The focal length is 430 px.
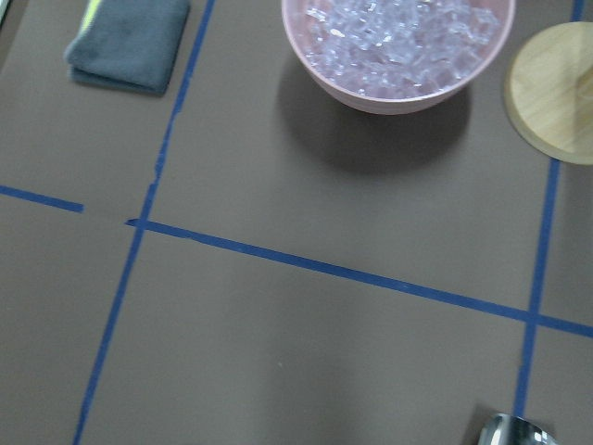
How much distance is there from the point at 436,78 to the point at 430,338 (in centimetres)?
24.7

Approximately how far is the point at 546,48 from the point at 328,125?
235 mm

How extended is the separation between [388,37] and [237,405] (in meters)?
0.39

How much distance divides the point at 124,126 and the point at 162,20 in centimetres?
12.9

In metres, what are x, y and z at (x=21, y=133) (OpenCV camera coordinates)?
(-0.323, -0.102, 0.500)

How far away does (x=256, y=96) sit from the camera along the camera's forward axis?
476mm

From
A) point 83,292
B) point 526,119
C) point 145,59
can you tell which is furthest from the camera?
point 145,59

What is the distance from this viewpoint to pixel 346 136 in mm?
456

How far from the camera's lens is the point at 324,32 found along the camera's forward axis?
42.0cm

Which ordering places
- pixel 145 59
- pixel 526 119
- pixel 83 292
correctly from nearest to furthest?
pixel 526 119, pixel 83 292, pixel 145 59

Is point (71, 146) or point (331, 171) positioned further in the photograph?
point (71, 146)

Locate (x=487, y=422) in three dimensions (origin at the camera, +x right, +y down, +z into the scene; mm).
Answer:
(169, 178, 379)

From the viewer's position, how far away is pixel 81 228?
46.9 centimetres

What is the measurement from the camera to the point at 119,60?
0.49 meters

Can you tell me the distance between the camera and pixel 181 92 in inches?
19.18

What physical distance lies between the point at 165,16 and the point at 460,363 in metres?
0.49

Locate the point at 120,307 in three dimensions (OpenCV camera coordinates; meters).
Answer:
(-0.184, 0.090, 0.447)

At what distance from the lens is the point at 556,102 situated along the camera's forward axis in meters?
0.43

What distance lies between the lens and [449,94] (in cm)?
36.5

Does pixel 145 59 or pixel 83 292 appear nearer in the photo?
pixel 83 292

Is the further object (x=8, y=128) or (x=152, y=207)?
(x=8, y=128)

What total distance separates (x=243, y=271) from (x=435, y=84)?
0.26 m

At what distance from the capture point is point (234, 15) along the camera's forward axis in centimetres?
49.9
